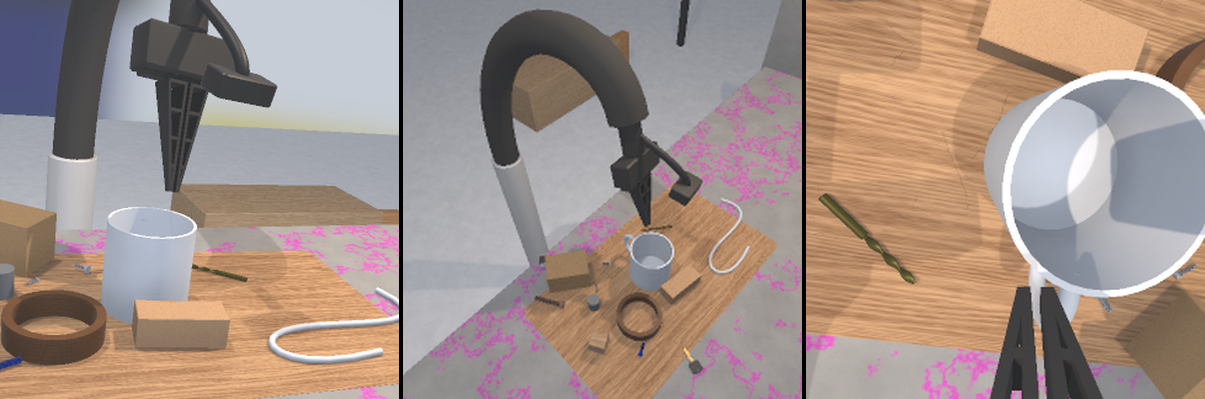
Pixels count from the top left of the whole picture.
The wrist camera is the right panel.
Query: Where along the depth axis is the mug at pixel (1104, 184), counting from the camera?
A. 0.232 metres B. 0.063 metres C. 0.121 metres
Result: A. 0.232 metres
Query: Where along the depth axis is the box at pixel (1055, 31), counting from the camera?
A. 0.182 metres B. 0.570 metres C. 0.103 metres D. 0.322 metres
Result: A. 0.182 metres
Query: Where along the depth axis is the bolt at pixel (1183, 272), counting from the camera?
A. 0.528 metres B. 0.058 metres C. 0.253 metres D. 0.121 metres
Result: C. 0.253 metres
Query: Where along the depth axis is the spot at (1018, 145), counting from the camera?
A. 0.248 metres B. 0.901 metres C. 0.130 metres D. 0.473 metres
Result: C. 0.130 metres
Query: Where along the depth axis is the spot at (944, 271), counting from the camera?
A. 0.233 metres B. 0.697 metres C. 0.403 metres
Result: A. 0.233 metres
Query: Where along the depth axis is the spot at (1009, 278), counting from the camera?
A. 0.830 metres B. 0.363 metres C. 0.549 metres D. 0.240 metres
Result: D. 0.240 metres
